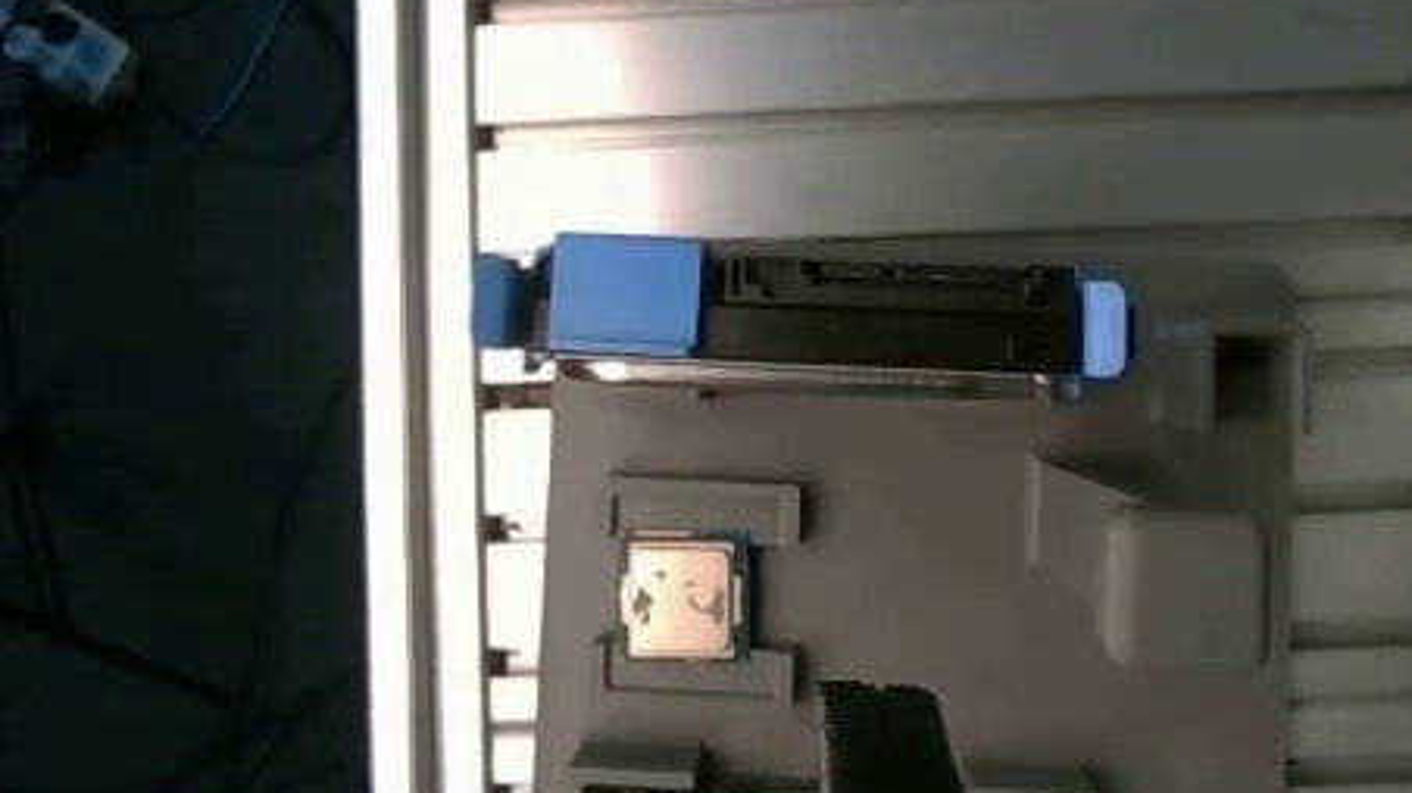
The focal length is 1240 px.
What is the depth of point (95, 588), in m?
1.194
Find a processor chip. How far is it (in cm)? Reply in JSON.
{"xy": [685, 585], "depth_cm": 34.9}
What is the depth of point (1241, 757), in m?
0.355
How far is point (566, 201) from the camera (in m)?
0.379
